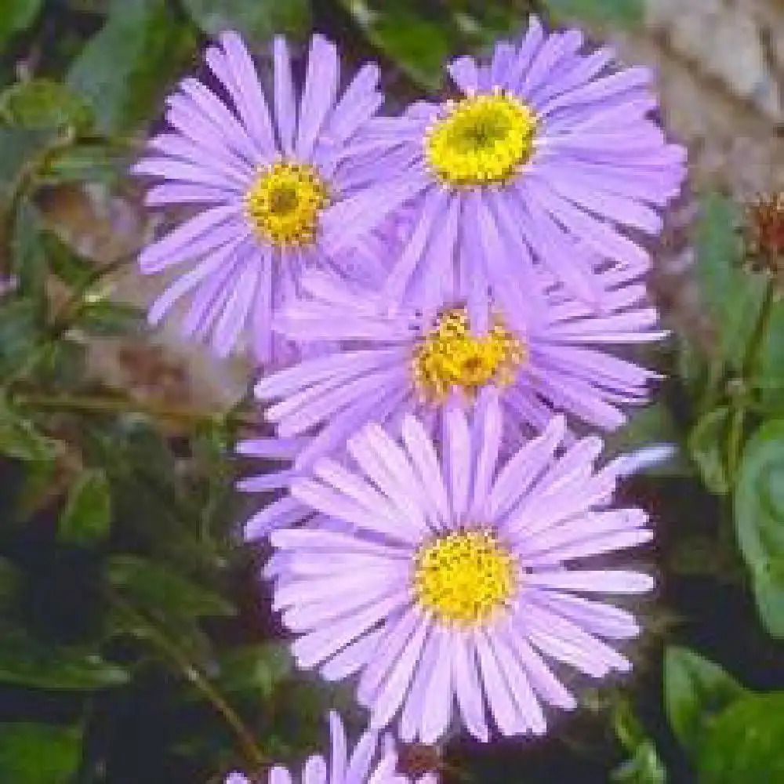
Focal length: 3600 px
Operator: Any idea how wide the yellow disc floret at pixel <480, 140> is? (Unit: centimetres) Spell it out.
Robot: One centimetre.
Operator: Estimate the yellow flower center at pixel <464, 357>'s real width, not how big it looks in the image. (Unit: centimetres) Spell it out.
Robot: One centimetre.
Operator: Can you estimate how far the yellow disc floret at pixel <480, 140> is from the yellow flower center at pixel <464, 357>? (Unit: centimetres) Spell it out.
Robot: Two centimetres.
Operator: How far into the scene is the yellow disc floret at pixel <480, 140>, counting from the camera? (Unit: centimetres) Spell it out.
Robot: Thirty-six centimetres.
